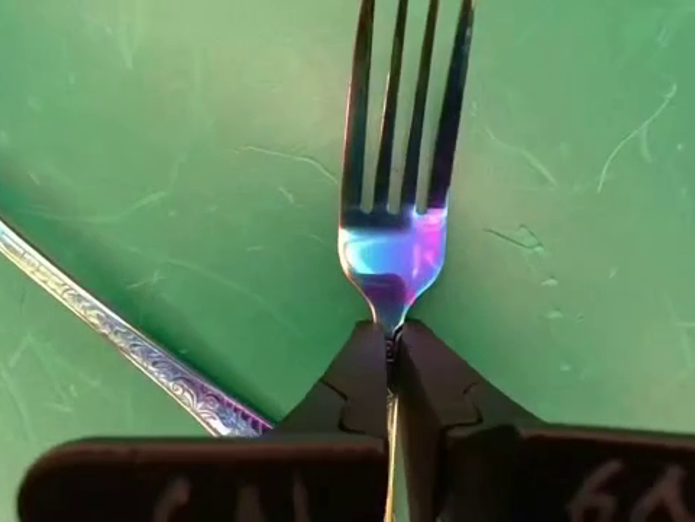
Q: What's the range from the camera to the point at [393, 255] in cm? Return JSON.
A: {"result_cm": 10.8}
Q: how far away is the iridescent fork at [41, 276] from the camera in this shot
I need it in cm. Return JSON.
A: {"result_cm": 11.6}
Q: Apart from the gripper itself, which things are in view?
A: An iridescent fork, an ornately patterned metallic handle and a scratched green surface are in view.
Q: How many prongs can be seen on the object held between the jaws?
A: Four prongs.
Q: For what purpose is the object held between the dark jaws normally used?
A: It is normally used for picking up and eating food.
